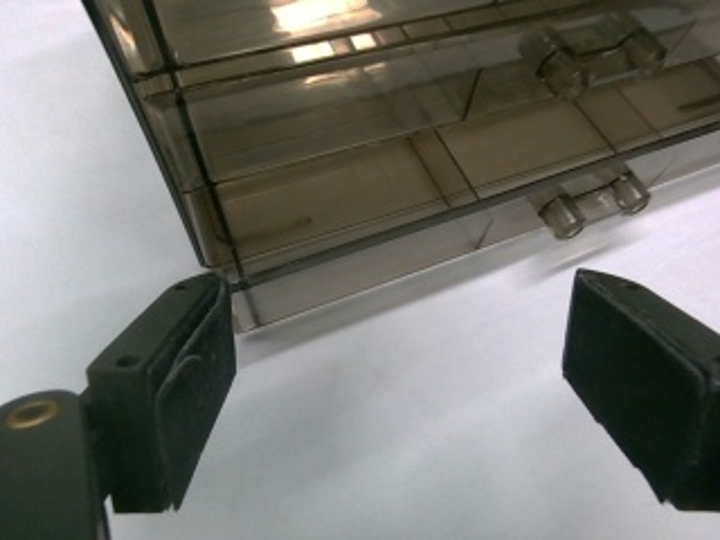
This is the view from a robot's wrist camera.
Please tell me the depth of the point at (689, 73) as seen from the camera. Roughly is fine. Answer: About 21 cm.
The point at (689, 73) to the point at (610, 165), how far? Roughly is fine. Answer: About 10 cm.
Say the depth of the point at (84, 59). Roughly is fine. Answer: About 19 cm.
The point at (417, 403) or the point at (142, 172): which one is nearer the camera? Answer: The point at (417, 403).
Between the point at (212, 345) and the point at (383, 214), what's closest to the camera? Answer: The point at (212, 345).
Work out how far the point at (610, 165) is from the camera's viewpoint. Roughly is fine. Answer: About 15 cm.
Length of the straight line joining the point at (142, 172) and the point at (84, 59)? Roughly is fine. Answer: About 6 cm.
